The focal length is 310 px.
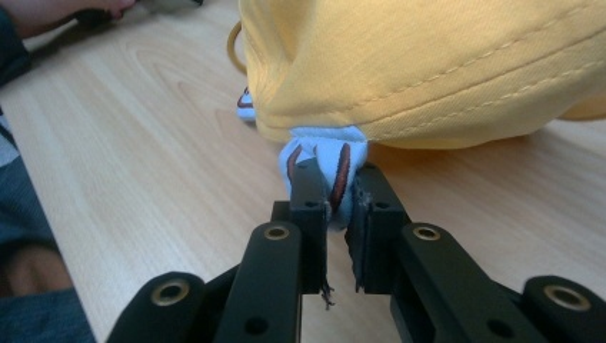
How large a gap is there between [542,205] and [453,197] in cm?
4.1

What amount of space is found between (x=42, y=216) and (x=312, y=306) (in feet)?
0.735

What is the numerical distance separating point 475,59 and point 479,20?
11mm

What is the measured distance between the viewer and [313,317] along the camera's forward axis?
0.134 metres

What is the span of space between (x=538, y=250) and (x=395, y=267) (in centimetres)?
10.4

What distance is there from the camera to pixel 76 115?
254mm

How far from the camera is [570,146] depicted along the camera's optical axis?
17.0cm

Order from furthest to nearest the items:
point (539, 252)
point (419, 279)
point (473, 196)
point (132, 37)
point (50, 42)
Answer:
point (50, 42), point (132, 37), point (473, 196), point (539, 252), point (419, 279)

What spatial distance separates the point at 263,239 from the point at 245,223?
10.2 cm

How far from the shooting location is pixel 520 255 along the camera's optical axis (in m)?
0.139

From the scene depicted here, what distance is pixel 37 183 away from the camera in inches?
8.25

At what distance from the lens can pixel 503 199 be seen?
0.156 metres

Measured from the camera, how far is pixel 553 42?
8.5cm

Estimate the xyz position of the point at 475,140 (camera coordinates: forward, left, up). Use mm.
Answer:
(117, -65, 11)

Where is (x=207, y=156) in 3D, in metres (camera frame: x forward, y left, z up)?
(0.204, 0.062, 0.010)

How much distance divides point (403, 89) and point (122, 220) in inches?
6.66

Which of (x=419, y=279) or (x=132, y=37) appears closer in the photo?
(x=419, y=279)

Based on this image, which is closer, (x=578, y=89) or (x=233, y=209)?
(x=578, y=89)

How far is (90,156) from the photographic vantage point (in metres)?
0.220

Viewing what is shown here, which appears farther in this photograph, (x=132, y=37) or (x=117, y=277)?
(x=132, y=37)

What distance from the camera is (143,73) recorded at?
0.280 m

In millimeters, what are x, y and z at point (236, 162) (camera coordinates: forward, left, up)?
(197, 42, 6)

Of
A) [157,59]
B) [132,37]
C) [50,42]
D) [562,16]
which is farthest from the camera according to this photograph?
[50,42]
